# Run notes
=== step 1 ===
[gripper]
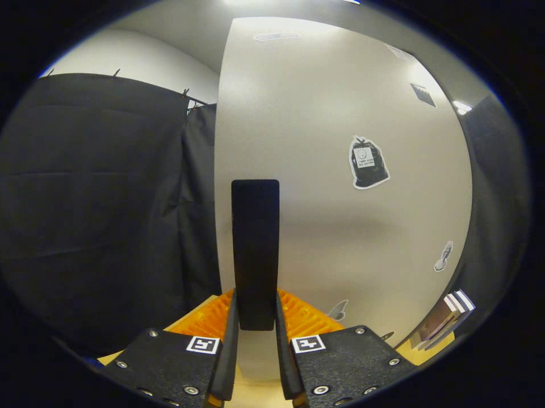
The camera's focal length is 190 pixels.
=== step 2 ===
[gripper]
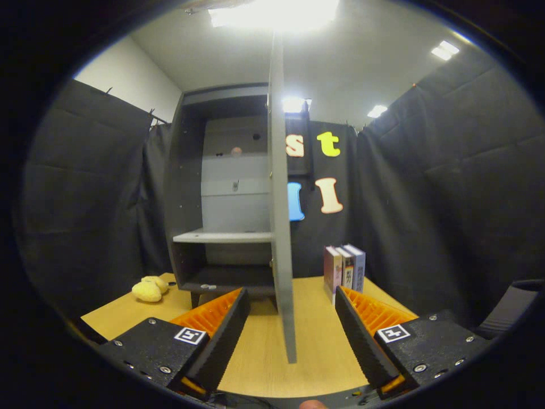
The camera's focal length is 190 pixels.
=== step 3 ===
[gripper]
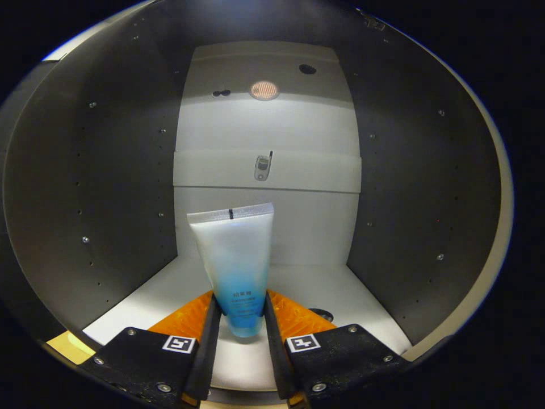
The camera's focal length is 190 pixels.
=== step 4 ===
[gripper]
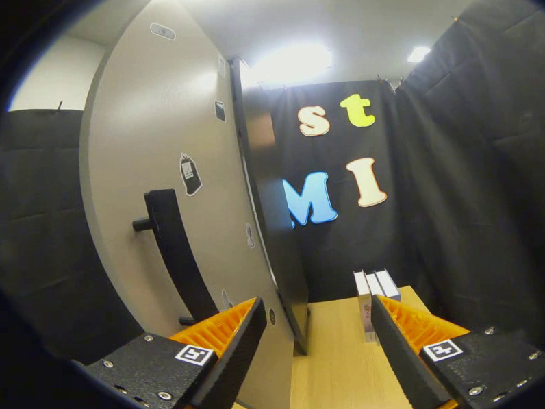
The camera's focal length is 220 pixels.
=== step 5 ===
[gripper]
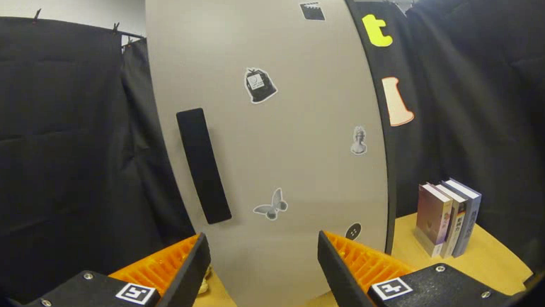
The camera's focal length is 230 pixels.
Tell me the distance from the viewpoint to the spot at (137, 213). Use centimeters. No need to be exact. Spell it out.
Ninety centimetres.
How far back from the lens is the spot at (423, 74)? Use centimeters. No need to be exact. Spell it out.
One hundred centimetres.
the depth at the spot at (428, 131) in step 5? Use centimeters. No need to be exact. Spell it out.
One hundred centimetres.
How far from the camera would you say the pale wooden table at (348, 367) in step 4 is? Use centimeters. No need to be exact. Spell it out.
Forty-one centimetres.
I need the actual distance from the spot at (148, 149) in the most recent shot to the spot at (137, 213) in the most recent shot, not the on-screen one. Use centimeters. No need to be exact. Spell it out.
Thirty-five centimetres.
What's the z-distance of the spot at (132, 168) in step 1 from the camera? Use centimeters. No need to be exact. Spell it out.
Seventy centimetres.
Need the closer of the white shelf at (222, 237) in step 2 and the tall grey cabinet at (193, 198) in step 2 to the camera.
The white shelf.
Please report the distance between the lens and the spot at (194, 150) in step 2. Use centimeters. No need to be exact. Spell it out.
Seventy-two centimetres.
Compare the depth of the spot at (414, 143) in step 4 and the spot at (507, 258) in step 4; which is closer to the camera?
The spot at (507, 258) in step 4.
